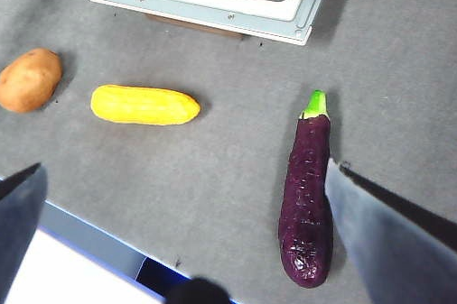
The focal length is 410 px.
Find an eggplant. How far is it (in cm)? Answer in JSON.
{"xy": [308, 206], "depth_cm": 35.0}
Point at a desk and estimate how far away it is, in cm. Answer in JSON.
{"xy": [239, 151], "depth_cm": 42.5}
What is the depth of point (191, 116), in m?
0.437
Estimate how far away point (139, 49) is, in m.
0.521
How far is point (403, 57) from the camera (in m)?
0.395
